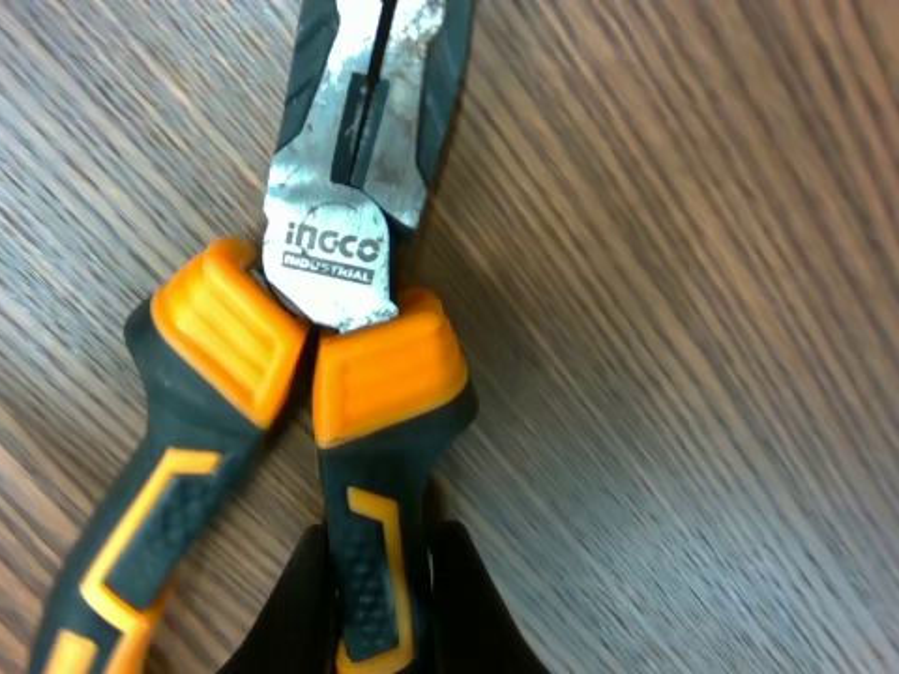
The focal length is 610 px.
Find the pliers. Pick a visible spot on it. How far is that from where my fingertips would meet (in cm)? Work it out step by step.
Where the fingertips would meet: pixel (383, 554), depth ≈ 9.5 cm
Pliers: pixel (216, 330), depth ≈ 7.1 cm
Ahead = object depth - fingertip depth = 7.1 - 9.5 = -2.4 cm
Right of the fingertips ≈ -1.9 cm
Down from the fingertips ≈ -3.5 cm
Distance = sqrt(ahead^2 + right^2 + down^2) = sqrt((-2.4)^2 + (-1.9)^2 + (-3.5)^2) = 4.6 cm
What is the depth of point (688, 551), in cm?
10.2
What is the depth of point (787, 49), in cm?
7.8
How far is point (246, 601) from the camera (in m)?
0.10
